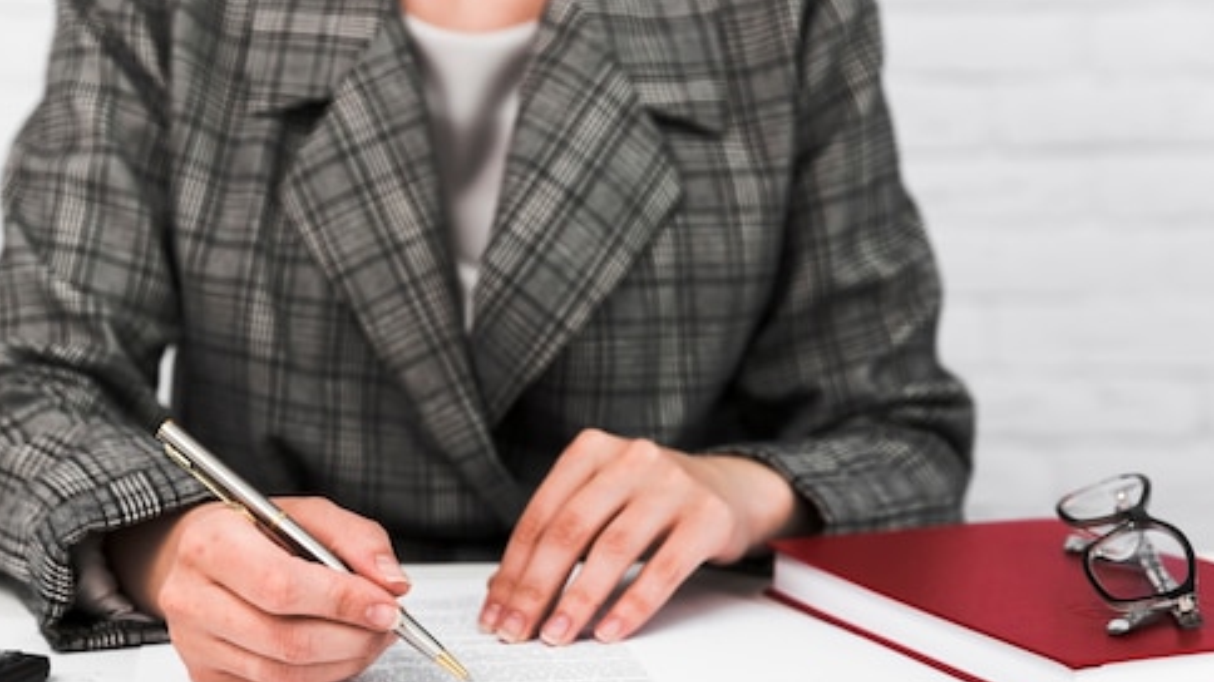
[INFO] the pen near x=284, y=530 span (m): 0.13
[INFO] camera range to the eyeglasses near x=1132, y=555 (m): 0.87
[INFO] depth at the pen near x=284, y=530 (m): 0.81
[INFO] the pen near x=284, y=530 to the eyeglasses near x=1132, y=555 straight line (m): 0.31
